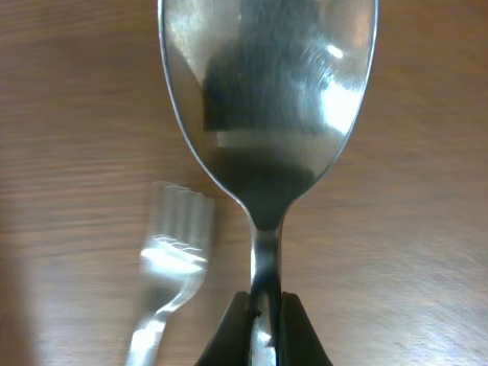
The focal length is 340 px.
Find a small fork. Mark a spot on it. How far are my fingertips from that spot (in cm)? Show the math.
Where the fingertips would meet: pixel (262, 309), depth ≈ 9.5 cm
Small fork: pixel (177, 245), depth ≈ 16.8 cm
Ahead = object depth - fingertip depth = 16.8 - 9.5 = 7.3 cm
Right of the fingertips ≈ -4.2 cm
Down from the fingertips ≈ -0.5 cm
Total distance = √(ahead² + right² + down²) = √(7.3² + (-4.2)² + (-0.5)²) = 8.4 cm
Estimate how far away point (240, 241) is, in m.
0.163
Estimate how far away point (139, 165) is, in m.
0.165
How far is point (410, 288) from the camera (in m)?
0.154
